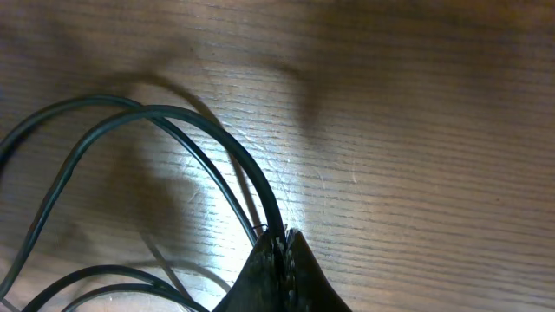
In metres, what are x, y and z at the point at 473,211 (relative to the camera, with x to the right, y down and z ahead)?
(0.105, 0.030, 0.148)

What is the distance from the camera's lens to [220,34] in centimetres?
12.9

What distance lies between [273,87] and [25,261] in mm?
188

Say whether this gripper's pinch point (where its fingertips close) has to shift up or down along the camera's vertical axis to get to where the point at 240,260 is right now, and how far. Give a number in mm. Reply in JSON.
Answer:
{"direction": "down", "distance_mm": 27}

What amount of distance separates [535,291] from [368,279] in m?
0.095

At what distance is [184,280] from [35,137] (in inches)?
4.53

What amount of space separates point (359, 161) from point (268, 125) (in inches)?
1.96

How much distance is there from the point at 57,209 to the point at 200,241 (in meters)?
0.085

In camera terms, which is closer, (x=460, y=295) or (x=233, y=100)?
(x=233, y=100)

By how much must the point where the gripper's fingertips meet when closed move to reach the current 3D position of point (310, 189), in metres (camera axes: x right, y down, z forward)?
(0.019, -0.017, 0.055)

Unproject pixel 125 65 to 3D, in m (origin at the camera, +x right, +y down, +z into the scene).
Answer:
(-0.073, -0.043, 0.135)

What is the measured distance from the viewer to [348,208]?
151mm

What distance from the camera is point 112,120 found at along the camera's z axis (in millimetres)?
142

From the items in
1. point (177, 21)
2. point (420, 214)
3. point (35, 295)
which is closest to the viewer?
point (177, 21)

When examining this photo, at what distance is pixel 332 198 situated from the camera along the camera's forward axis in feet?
0.492

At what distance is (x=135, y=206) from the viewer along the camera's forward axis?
0.519 ft

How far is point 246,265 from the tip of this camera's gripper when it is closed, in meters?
0.022

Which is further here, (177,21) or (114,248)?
(114,248)

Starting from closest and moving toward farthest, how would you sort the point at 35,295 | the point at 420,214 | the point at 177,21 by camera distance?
the point at 177,21 < the point at 420,214 < the point at 35,295

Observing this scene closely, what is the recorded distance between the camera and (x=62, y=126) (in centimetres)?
14.7

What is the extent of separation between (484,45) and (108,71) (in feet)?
0.575

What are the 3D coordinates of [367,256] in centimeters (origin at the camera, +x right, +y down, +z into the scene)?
(5.2, 5.8, 15.9)

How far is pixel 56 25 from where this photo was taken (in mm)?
132

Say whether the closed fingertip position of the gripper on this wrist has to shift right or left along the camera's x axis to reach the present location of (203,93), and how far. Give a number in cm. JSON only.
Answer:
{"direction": "left", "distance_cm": 3.5}

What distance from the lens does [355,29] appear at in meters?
0.125

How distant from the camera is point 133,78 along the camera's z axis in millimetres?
137

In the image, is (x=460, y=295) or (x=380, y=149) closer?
(x=380, y=149)
